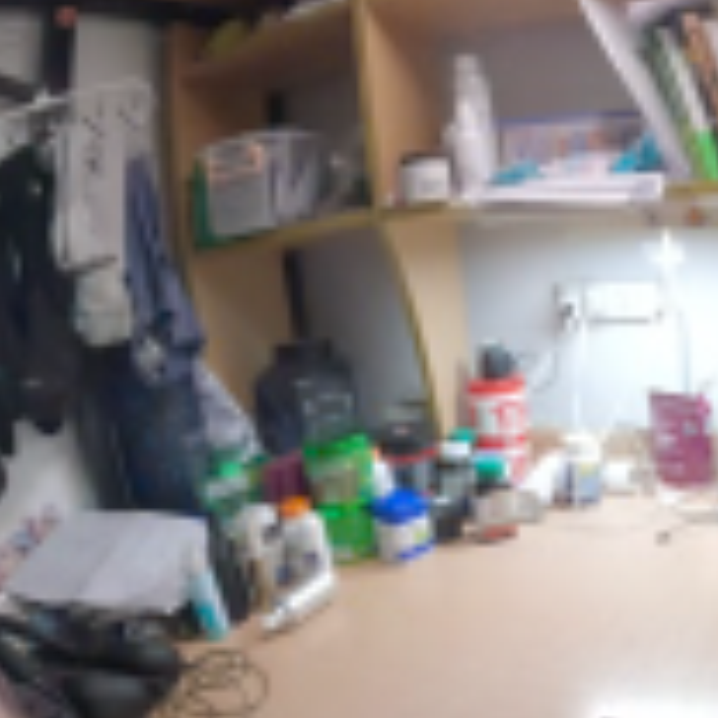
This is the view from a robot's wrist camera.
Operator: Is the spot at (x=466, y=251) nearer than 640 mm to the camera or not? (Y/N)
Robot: N
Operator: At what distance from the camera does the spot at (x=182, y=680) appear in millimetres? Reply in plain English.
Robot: The distance from the camera to the spot at (x=182, y=680) is 585 mm.
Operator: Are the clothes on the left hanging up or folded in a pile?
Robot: Hanging up
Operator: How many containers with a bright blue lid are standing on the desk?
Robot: One
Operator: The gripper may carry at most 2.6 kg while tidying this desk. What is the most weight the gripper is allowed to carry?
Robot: 2.6 kg
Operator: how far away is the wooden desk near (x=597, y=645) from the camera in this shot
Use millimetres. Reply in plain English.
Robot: The z-distance from the camera to the wooden desk near (x=597, y=645) is 513 mm.
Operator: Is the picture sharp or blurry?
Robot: Blurry
